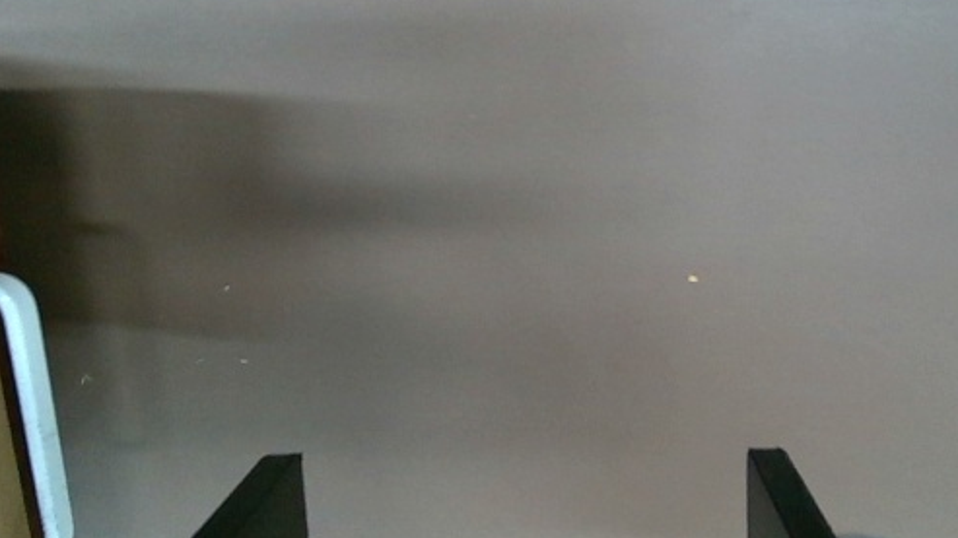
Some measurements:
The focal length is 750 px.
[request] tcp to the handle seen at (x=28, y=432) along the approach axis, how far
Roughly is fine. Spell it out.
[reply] Twenty-one centimetres.
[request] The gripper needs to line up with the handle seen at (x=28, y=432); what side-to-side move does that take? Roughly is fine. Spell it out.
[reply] Left twenty-six centimetres.
